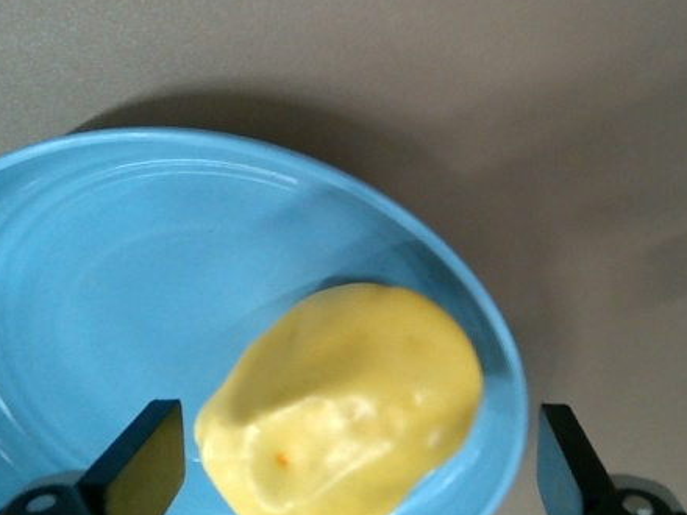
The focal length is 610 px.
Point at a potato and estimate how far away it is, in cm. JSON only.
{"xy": [339, 414], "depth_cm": 15.8}
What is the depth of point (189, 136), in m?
0.151
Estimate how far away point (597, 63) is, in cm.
16.2
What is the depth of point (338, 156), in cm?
17.7
